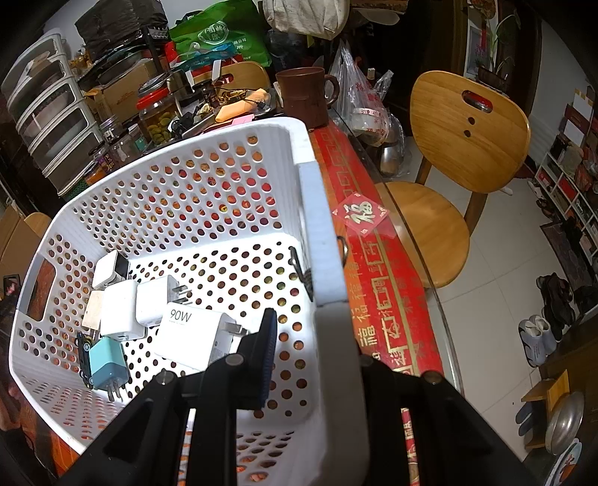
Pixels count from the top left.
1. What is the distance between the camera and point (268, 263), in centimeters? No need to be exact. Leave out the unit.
22
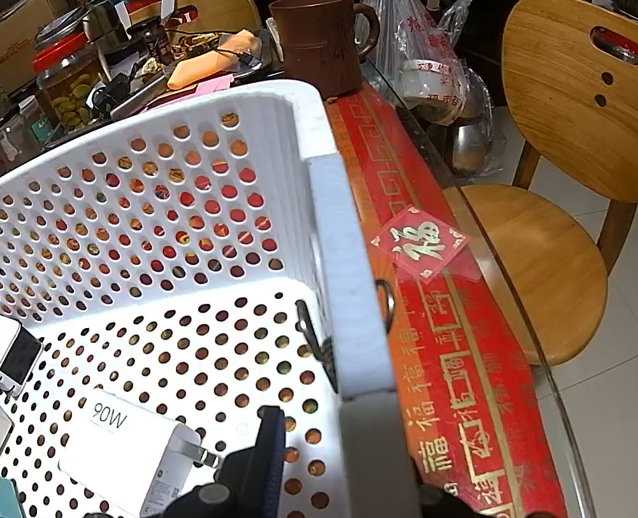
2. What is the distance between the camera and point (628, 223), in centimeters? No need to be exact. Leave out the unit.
63
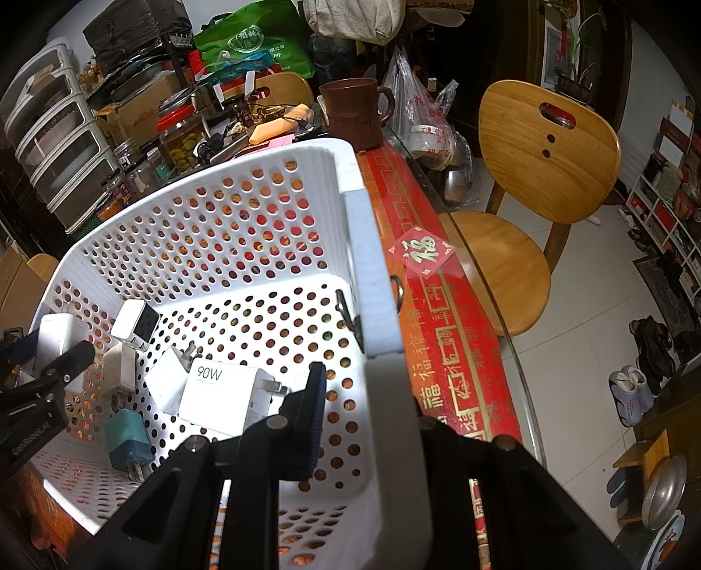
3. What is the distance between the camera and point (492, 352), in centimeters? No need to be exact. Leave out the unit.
19
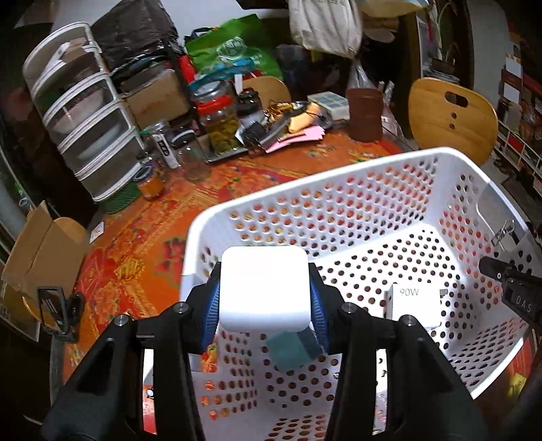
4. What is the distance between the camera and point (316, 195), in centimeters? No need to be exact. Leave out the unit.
20
